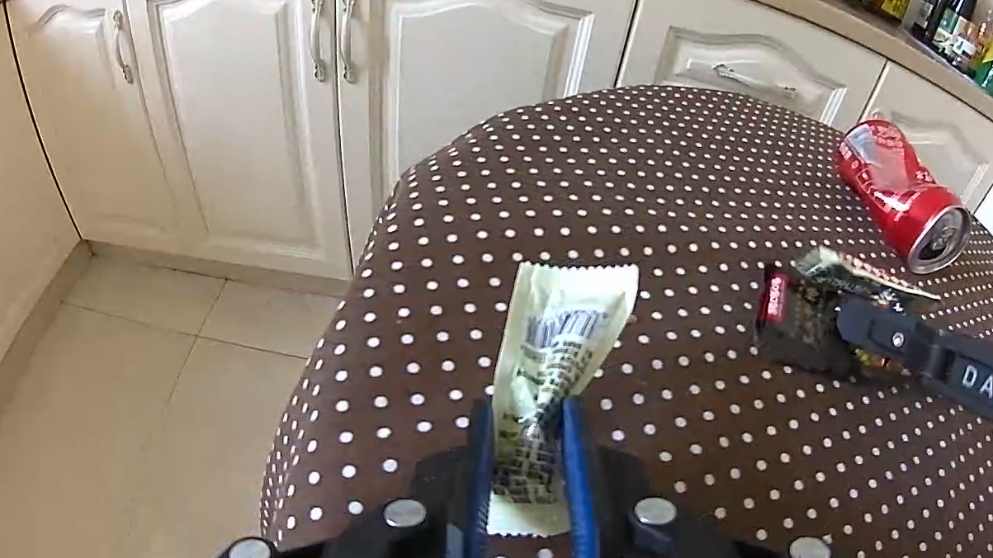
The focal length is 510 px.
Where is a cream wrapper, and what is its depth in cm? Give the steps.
Position in the image: (561, 347)
Endpoints: (510, 533), (581, 267)
Size in pixels = √((581 - 510)² + (533 - 267)²) = 275 px
True size ≈ 7.6 cm
Depth = focal length × true size / size in pixels = 510 × 7.6 / 275 = 14.1 cm
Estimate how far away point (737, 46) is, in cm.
60.9
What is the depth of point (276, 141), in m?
0.766
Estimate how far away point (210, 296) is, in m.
1.019
